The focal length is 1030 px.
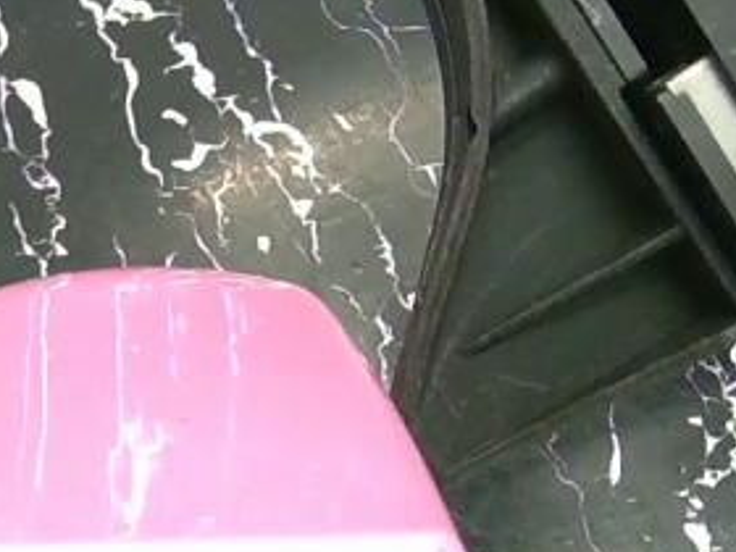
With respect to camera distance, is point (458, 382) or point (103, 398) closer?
point (103, 398)

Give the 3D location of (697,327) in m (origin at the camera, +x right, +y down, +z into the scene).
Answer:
(0.064, 0.011, 0.219)

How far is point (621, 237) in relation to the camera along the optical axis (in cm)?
22.1

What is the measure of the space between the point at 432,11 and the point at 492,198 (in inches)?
1.95

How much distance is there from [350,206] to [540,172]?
20.6cm

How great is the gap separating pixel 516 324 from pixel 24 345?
0.121 meters

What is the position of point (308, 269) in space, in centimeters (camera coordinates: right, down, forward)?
(-2.4, -0.2, 41.2)

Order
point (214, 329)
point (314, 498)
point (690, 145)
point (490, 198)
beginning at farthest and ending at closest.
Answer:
point (490, 198), point (690, 145), point (214, 329), point (314, 498)

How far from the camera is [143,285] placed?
14.0 centimetres

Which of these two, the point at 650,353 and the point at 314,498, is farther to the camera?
the point at 650,353

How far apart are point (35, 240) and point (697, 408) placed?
263 millimetres

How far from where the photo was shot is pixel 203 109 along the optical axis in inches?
17.07

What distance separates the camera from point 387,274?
1.349 feet

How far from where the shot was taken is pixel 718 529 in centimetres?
38.2

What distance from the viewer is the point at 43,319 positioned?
128 mm

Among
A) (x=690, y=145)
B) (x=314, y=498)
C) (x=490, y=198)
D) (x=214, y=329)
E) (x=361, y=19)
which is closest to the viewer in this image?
(x=314, y=498)

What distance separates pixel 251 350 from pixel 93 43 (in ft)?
1.157

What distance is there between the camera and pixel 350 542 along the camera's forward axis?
0.095m

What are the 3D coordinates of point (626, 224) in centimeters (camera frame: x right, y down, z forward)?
(5.1, -1.0, 22.1)

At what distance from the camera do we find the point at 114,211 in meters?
0.420

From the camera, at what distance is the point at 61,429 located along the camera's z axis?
105 millimetres

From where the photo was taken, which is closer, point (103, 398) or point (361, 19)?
point (103, 398)

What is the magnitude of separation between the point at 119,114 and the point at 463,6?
0.260m
